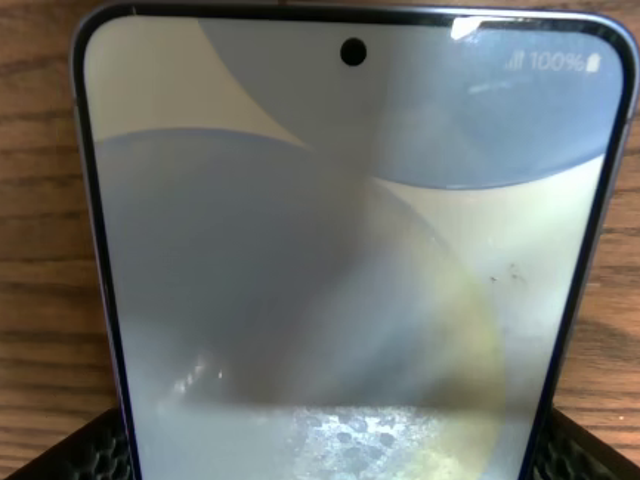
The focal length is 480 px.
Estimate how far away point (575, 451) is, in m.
0.075
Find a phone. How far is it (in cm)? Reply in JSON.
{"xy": [351, 157], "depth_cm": 6.4}
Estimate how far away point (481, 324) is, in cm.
7.4
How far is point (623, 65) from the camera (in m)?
0.059
